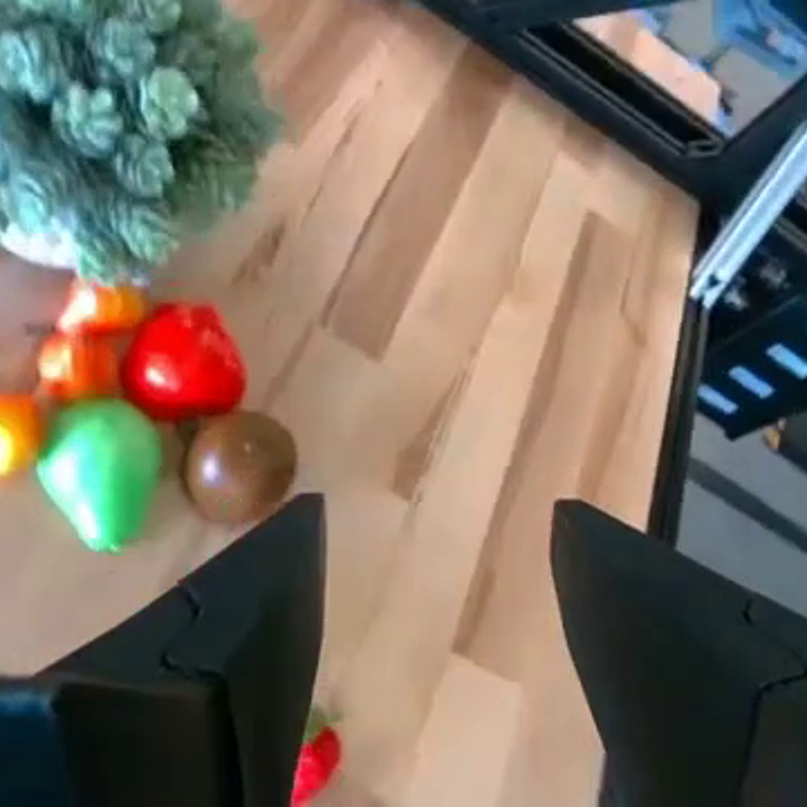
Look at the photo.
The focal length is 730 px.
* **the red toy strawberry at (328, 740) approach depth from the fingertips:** 12.3cm
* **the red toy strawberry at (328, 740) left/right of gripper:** left
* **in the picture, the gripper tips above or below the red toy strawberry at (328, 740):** above
